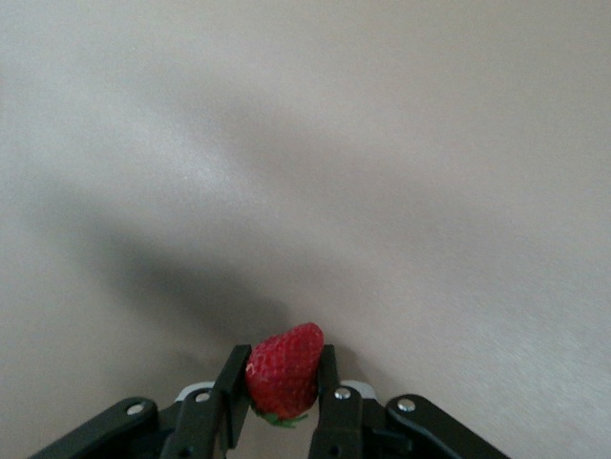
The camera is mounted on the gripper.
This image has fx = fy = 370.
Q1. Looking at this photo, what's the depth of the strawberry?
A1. Relative to the camera, the strawberry sits at a depth of 12.8 centimeters.

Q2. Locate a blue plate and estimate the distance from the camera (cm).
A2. I can't answer that: there isn't a blue plate in the photo.

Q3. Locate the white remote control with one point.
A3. I don't see any white remote control in this image.

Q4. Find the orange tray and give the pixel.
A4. I don't see the orange tray anywhere in the frame.

